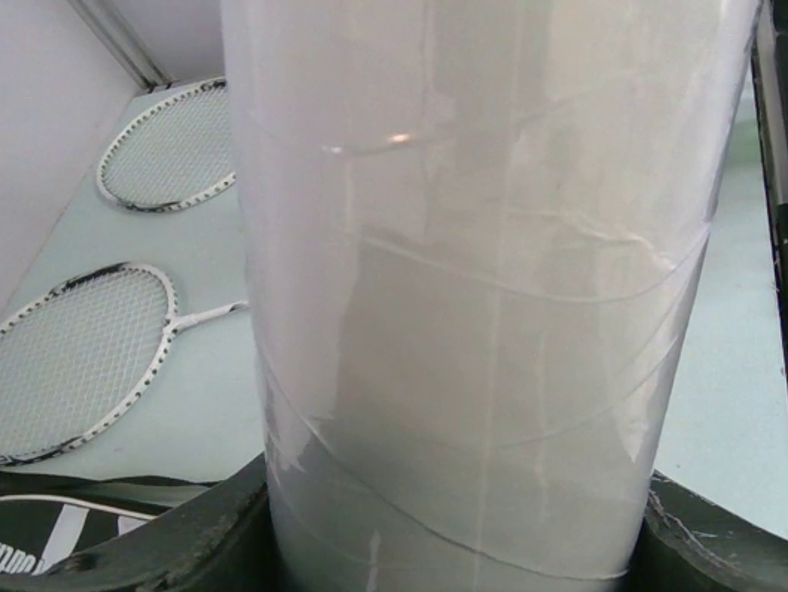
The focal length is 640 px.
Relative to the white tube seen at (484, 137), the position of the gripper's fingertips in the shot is lower.
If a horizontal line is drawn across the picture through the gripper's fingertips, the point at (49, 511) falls below it.
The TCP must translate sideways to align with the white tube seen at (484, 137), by 4 mm to the right.
